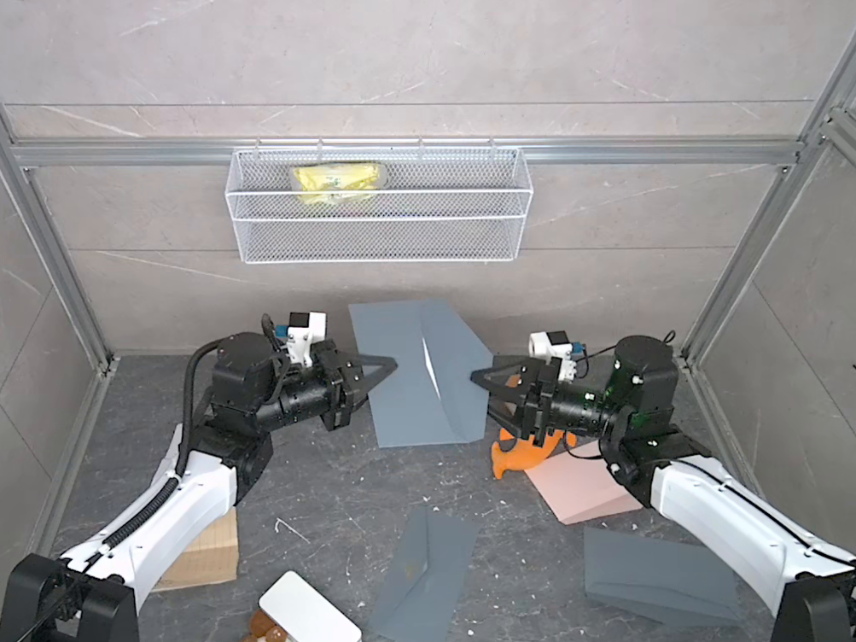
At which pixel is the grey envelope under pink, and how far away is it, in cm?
(417, 602), 90.6 cm
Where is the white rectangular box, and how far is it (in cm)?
(319, 629), 83.4 cm
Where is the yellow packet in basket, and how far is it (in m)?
(322, 183), 0.854 m
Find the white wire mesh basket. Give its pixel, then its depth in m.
(299, 205), 0.910 m
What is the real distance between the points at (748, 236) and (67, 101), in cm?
110.4
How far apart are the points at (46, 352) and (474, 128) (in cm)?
79.8
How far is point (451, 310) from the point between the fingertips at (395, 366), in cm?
11.8
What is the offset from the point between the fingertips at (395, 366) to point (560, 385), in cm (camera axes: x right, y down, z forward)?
19.2, 2.4, -3.1
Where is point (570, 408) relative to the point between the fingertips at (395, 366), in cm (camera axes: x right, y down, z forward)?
19.9, 5.1, -4.7
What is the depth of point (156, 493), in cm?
55.9
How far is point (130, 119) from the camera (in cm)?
92.0
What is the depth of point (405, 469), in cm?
106.2
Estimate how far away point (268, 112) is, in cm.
90.5
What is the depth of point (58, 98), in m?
0.89
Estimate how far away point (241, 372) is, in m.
0.61
